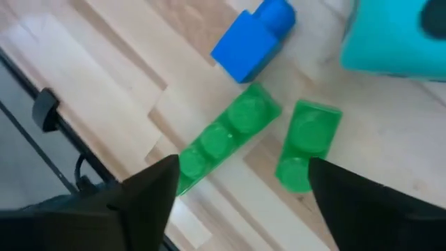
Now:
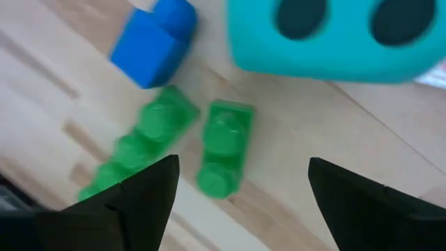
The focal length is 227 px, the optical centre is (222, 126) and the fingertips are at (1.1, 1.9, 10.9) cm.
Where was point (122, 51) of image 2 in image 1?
[224, 48]
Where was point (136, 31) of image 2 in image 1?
[241, 30]
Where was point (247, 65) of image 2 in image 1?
[362, 65]
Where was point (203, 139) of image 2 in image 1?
[287, 134]
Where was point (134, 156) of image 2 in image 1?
[220, 144]
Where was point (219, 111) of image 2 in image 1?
[307, 110]
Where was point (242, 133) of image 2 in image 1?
[328, 132]
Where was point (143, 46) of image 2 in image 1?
[245, 44]
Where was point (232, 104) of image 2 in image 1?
[318, 104]
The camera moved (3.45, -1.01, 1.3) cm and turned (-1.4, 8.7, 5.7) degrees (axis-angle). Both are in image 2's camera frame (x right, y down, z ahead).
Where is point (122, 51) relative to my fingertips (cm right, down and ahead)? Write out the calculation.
In image 1: (224, 48)
Lens distortion: small
With the camera's turn undone = (224, 48) rotated by (1.4, -8.7, -5.7) degrees = (181, 43)
Disparity in x = 181 - 122 = 59 px
Pixels from centre = 181 - 222 = -41 px
Depth = (focal length * move right - pixels from centre * move ahead) / disparity = (227 * 3.45 - (-41) * 1.3) / 59 = (783.15 - (-53.3)) / 59 = 836.45 / 59 = 14.2 cm
Right of the camera = (x - centre x) * depth / focal length = (122 - 222) * 14.2 / 227 = -6.3 cm
Down from the camera = (y - centre y) * depth / focal length = (51 - 126) * 14.2 / 227 = -4.7 cm
From the fingertips = (right, down, depth) - fingertips = (-6.3, -4.7, 14.2) - (1.1, 1.9, 10.9) = (-7.4, -6.6, 3.3) cm
Between the fingers? no
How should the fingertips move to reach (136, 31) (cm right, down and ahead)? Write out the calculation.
In image 1: (241, 30)
Lens distortion: small
With the camera's turn undone = (241, 30) rotated by (1.4, -8.7, -5.7) degrees = (196, 23)
Disparity in x = 196 - 136 = 60 px
Pixels from centre = 196 - 222 = -26 px
Depth = (focal length * move right - pixels from centre * move ahead) / disparity = (227 * 3.45 - (-26) * 1.3) / 60 = (783.15 - (-33.8)) / 60 = 816.95 / 60 = 13.6 cm
Right of the camera = (x - centre x) * depth / focal length = (136 - 222) * 13.6 / 227 = -5.2 cm
Down from the camera = (y - centre y) * depth / focal length = (31 - 126) * 13.6 / 227 = -5.7 cm
From the fingertips = (right, down, depth) - fingertips = (-5.2, -5.7, 13.6) - (1.1, 1.9, 10.9) = (-6.3, -7.6, 2.7) cm
Between the fingers? no
